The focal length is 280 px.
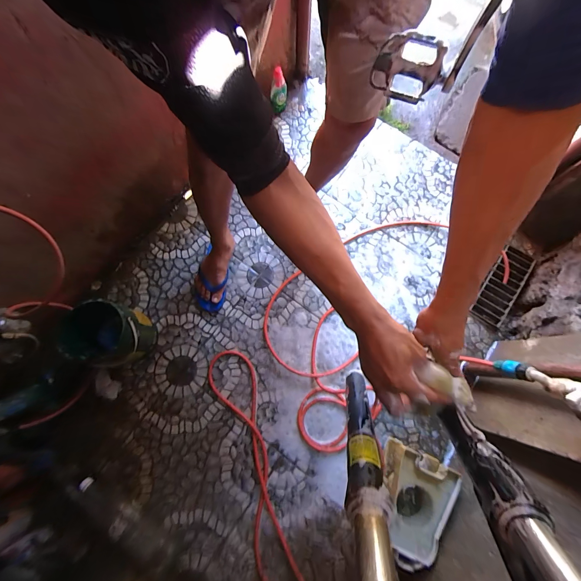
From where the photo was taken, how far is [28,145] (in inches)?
22.99

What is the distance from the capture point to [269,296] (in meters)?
0.956

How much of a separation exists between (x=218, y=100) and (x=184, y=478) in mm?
955

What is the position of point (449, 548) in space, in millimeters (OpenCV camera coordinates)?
(369, 597, 640)

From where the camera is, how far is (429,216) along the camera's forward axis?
1.034 m

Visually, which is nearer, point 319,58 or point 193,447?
point 193,447

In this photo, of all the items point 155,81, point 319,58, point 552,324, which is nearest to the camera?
point 155,81

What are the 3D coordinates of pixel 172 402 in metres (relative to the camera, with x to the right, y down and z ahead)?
(-0.367, 0.348, 0.861)

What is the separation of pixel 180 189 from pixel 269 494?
105.6 centimetres

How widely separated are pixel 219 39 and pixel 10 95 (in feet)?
1.968

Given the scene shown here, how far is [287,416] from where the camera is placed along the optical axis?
858 mm

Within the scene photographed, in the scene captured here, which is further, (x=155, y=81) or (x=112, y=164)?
(x=112, y=164)

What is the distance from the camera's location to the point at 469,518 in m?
0.661

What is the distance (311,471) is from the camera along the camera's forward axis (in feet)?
2.685

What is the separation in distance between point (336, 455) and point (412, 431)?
0.818 feet

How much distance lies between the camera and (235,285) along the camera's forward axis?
0.967 metres

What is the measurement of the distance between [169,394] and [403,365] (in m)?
0.774

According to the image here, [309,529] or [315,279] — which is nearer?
[315,279]

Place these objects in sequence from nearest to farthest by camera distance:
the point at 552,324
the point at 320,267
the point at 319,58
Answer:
the point at 320,267
the point at 552,324
the point at 319,58

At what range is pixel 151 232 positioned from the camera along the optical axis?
1.005 m

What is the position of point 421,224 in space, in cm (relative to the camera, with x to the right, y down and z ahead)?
(48.8, -24.7, 103.0)

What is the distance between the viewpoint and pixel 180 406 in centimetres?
86.0

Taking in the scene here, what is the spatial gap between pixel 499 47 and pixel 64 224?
2.958 feet
